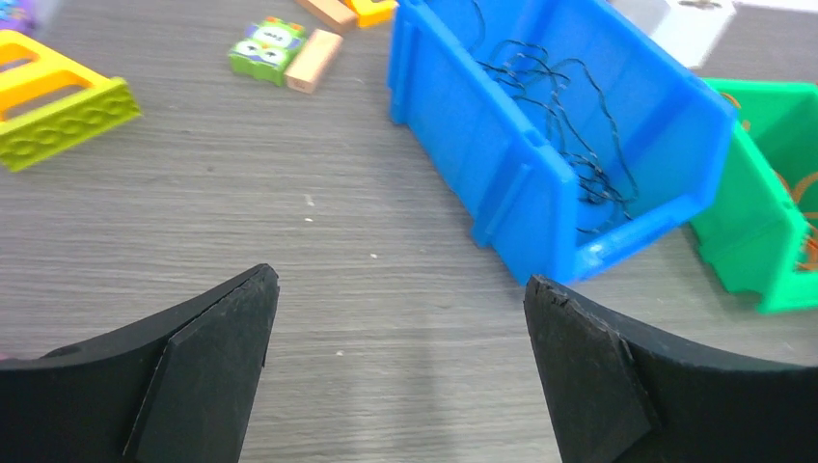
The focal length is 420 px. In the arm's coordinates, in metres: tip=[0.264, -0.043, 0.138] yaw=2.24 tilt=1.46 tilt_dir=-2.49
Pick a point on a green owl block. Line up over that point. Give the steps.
Green owl block: at (262, 55)
Spot straight below the gripper: (376, 379)
Error right in the picture ≈ -0.113 m
Error up in the picture ≈ 0.267 m
Picture right, in the arm's axes = (cos(yaw), sin(yaw)) = (cos(2.24), sin(2.24)) = (-0.620, 0.784)
Picture up, in the arm's axes = (-sin(yaw), cos(yaw)) = (-0.784, -0.620)
Move = error right * picture right + error up * picture up = -0.113 * (-0.620, 0.784) + 0.267 * (-0.784, -0.620) = (-0.139, -0.254) m
Goal = tip + move = (0.264, -0.043) + (-0.139, -0.254) = (0.125, -0.297) m
Length of the move = sqrt((-0.139)^2 + (-0.254)^2) = 0.290 m
Lined up to begin with (within 0.02 m)? 0.290 >= 0.02, so no
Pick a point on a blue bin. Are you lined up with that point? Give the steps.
Blue bin: at (481, 134)
Spot straight below the gripper: (376, 379)
Error right in the picture ≈ 0.056 m
Error up in the picture ≈ 0.129 m
Picture right, in the arm's axes = (cos(yaw), sin(yaw)) = (cos(2.24), sin(2.24)) = (-0.620, 0.784)
Picture up, in the arm's axes = (-sin(yaw), cos(yaw)) = (-0.784, -0.620)
Move = error right * picture right + error up * picture up = 0.056 * (-0.620, 0.784) + 0.129 * (-0.784, -0.620) = (-0.136, -0.036) m
Goal = tip + move = (0.264, -0.043) + (-0.136, -0.036) = (0.128, -0.079) m
Length of the move = sqrt((-0.136)^2 + (-0.036)^2) = 0.141 m
Lined up (within 0.02 m)? 0.141 >= 0.02, so no
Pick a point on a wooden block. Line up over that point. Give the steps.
Wooden block: at (311, 63)
Spot straight below the gripper: (376, 379)
Error right in the picture ≈ -0.072 m
Error up in the picture ≈ 0.267 m
Picture right, in the arm's axes = (cos(yaw), sin(yaw)) = (cos(2.24), sin(2.24)) = (-0.620, 0.784)
Picture up, in the arm's axes = (-sin(yaw), cos(yaw)) = (-0.784, -0.620)
Move = error right * picture right + error up * picture up = -0.072 * (-0.620, 0.784) + 0.267 * (-0.784, -0.620) = (-0.165, -0.222) m
Goal = tip + move = (0.264, -0.043) + (-0.165, -0.222) = (0.099, -0.265) m
Length of the move = sqrt((-0.165)^2 + (-0.222)^2) = 0.277 m
Lined up to begin with (within 0.02 m)? 0.277 >= 0.02, so no
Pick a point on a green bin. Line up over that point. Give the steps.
Green bin: at (756, 231)
Spot straight below the gripper: (376, 379)
Error right in the picture ≈ 0.260 m
Error up in the picture ≈ 0.092 m
Picture right, in the arm's axes = (cos(yaw), sin(yaw)) = (cos(2.24), sin(2.24)) = (-0.620, 0.784)
Picture up, in the arm's axes = (-sin(yaw), cos(yaw)) = (-0.784, -0.620)
Move = error right * picture right + error up * picture up = 0.260 * (-0.620, 0.784) + 0.092 * (-0.784, -0.620) = (-0.233, 0.147) m
Goal = tip + move = (0.264, -0.043) + (-0.233, 0.147) = (0.031, 0.104) m
Length of the move = sqrt((-0.233)^2 + 0.147^2) = 0.275 m
Lined up to begin with (within 0.02 m)? 0.275 >= 0.02, so no
